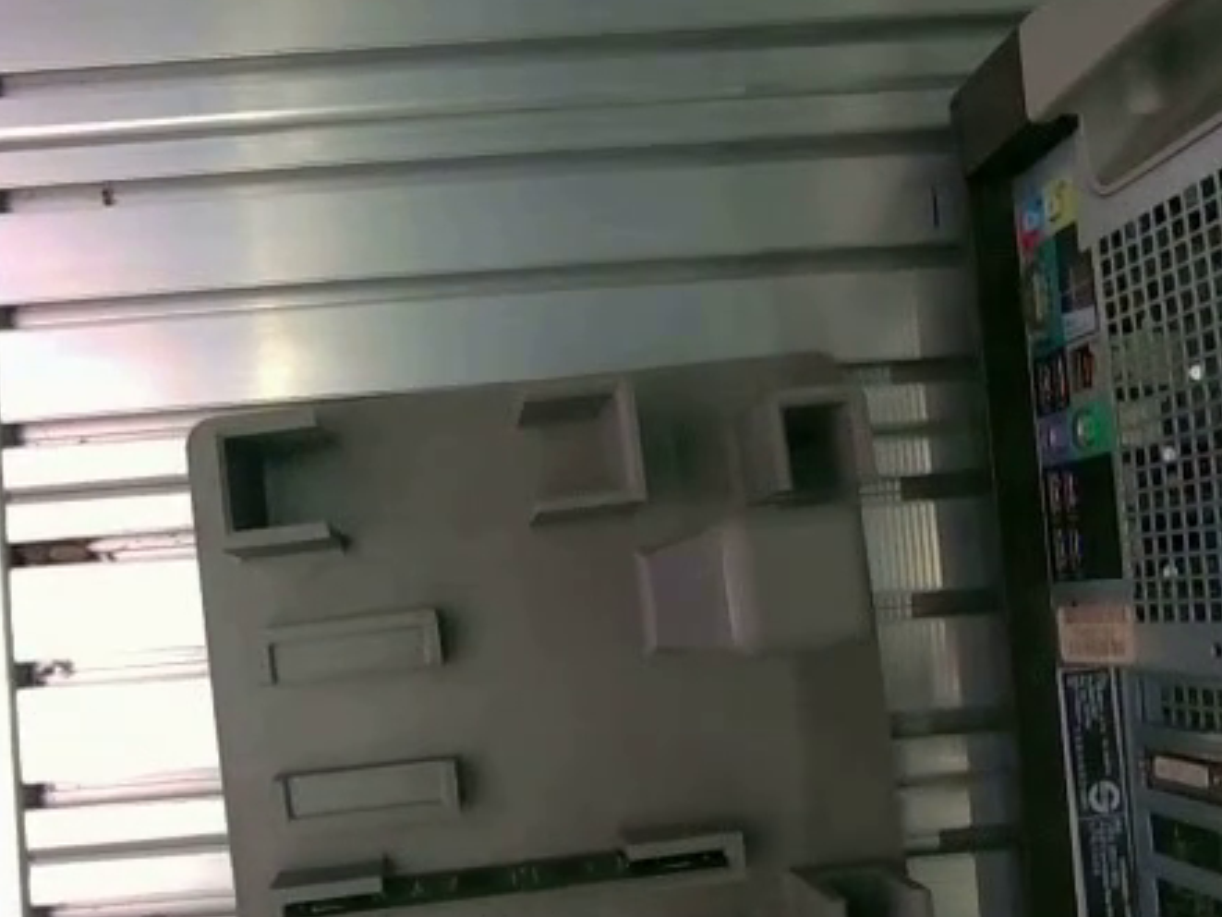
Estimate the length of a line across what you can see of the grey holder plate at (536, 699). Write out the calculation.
Physical size ~ 21.6 cm
Edge pixels: (219, 738), (879, 661)
Size in the image = sqrt((879 - 219)**2 + (738 - 661)**2) = 664 px
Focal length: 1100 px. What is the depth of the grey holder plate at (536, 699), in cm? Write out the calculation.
Distance from the camera = focal length * physical size / size in the image = 1100 * 21.6 / 664 = 35.8 cm
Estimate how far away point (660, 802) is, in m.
0.355
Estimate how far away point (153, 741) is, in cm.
36.1
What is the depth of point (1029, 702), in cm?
35.0
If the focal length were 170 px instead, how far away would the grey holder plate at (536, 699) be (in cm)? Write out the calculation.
Distance from the camera = focal length * physical size / size in the image = 170 * 21.6 / 664 = 5.5 cm
